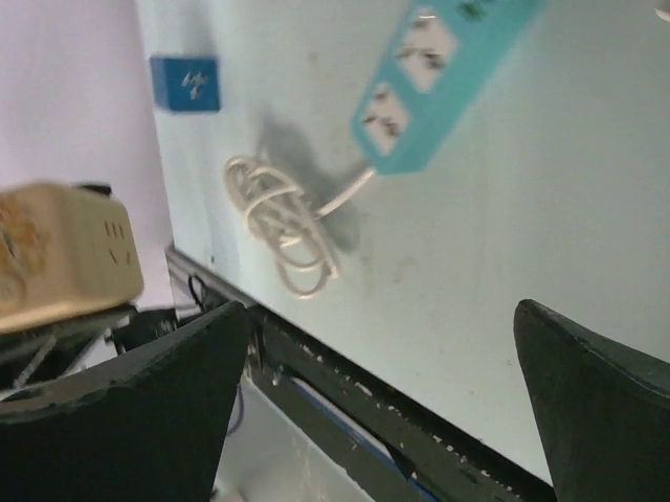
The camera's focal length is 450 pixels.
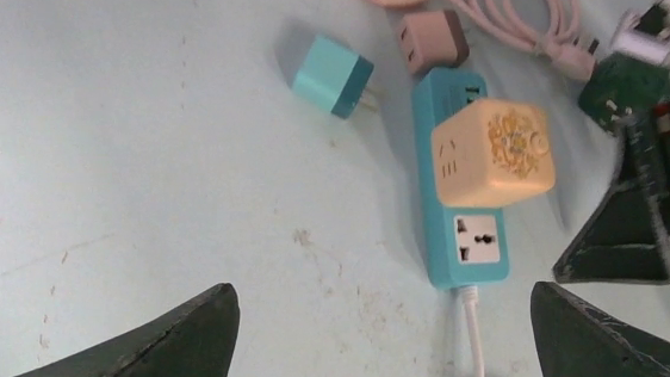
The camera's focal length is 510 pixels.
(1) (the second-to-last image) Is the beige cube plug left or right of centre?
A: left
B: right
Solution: A
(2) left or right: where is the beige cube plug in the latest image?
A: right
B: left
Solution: A
